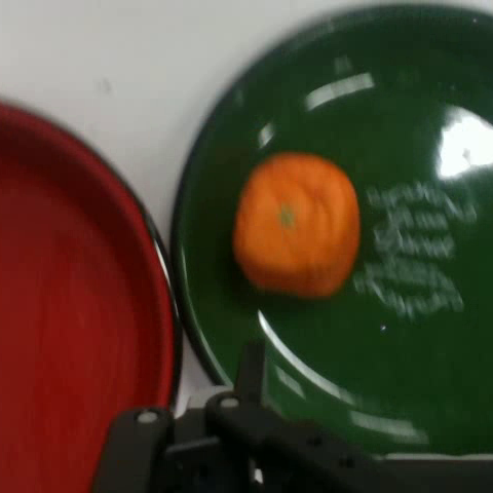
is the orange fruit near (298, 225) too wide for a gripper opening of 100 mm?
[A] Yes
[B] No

[B]

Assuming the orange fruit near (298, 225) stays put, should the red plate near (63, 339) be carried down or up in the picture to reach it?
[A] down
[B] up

[B]

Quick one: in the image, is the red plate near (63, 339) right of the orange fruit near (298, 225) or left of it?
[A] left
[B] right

[A]

